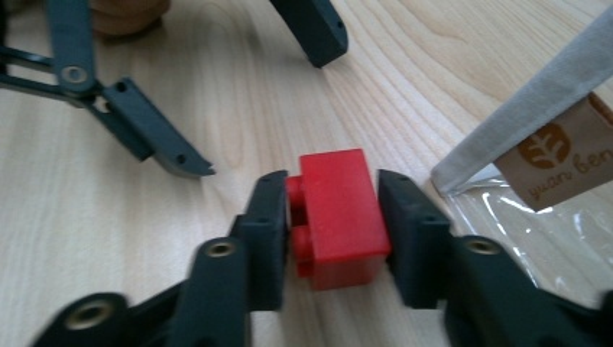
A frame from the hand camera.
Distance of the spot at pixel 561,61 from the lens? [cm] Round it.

That's 7 cm.

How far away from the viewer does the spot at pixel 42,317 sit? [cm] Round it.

I'd estimate 10 cm.

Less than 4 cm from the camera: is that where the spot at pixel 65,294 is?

no

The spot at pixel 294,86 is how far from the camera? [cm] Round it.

The spot at pixel 294,86 sits about 15 cm away.

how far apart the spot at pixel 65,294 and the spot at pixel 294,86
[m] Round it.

I'd say 0.12 m.

